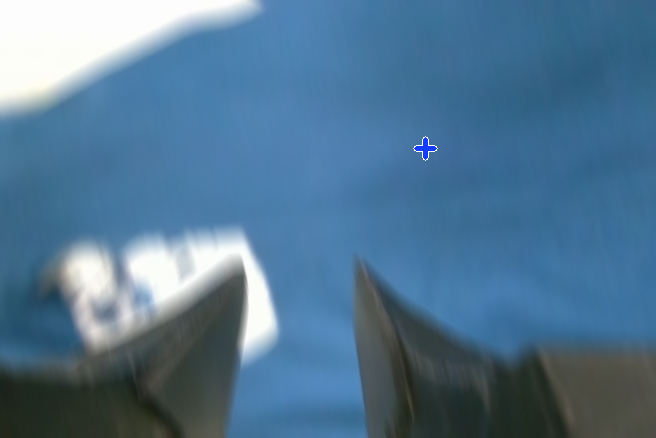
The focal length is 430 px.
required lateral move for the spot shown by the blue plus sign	right
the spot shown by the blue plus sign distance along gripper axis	10.2cm
